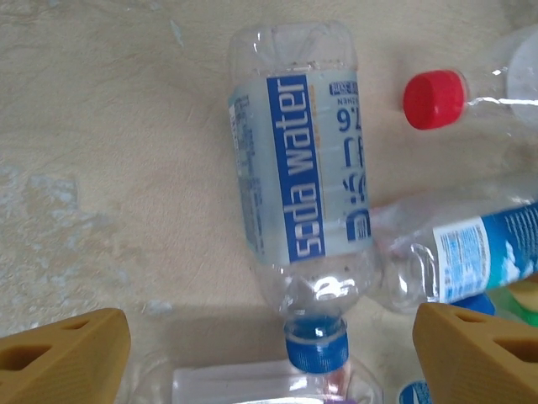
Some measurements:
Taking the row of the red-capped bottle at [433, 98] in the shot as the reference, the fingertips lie below it.
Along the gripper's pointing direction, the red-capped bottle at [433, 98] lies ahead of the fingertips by 10.9 cm.
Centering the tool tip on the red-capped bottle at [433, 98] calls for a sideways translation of 8.7 cm to the right.
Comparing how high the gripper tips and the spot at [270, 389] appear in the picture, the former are higher.
